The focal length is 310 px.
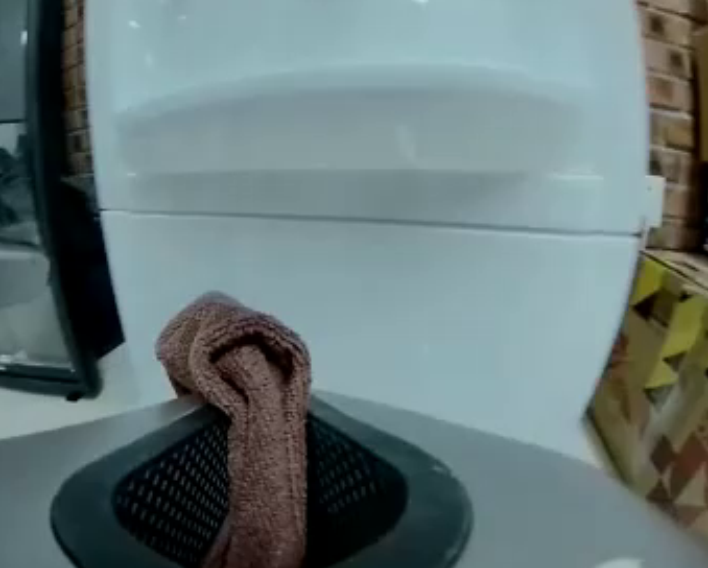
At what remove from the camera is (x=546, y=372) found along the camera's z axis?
0.508 feet

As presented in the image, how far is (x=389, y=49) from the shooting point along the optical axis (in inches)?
5.22

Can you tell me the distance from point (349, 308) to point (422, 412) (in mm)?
73

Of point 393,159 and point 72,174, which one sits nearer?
point 393,159

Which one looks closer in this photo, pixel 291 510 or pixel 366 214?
pixel 291 510

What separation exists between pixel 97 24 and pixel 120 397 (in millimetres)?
609

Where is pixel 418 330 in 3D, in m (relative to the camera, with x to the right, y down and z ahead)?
(0.030, 0.022, 0.153)

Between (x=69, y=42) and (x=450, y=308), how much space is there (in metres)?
1.04

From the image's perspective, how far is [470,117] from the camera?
0.11 metres

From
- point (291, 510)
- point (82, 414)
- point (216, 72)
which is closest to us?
point (291, 510)

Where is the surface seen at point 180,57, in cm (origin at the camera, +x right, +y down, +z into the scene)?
(-9.7, -13.6, 13.9)

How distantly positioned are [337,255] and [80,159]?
88.7 centimetres

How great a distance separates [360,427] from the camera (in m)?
0.08

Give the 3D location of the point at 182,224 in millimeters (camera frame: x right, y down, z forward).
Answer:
(-90, -31, 149)

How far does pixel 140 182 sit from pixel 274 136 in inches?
3.42

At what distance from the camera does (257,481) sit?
7.9 centimetres

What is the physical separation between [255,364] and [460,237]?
0.10 metres

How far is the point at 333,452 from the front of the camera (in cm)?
8.3

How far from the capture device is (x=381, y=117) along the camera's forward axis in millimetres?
116

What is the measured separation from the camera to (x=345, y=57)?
13.6cm

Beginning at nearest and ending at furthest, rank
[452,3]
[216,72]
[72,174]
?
[452,3] → [216,72] → [72,174]

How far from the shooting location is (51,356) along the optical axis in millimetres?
421

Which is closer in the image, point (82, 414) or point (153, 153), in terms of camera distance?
point (153, 153)
